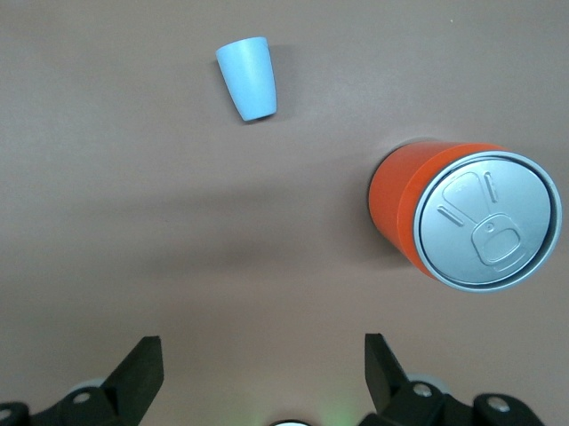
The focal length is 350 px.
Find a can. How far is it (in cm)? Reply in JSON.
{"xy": [471, 210], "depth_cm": 38.4}
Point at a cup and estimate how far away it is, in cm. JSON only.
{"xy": [244, 59], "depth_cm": 48.5}
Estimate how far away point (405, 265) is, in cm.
61.0
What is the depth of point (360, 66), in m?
0.544
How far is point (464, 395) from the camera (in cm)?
66.0
